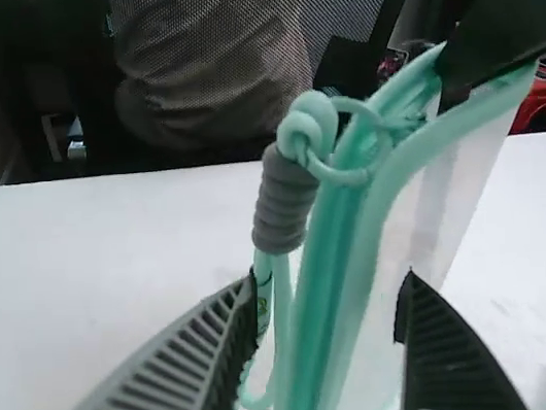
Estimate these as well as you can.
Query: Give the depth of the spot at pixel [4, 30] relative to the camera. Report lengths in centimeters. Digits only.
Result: 105.4
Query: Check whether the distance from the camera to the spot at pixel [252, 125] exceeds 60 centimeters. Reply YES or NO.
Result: YES
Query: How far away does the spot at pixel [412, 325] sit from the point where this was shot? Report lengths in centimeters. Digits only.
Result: 10.5
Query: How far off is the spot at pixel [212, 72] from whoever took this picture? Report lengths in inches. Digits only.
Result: 29.1
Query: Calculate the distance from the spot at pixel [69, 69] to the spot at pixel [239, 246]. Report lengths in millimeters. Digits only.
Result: 463
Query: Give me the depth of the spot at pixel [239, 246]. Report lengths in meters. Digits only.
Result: 0.389
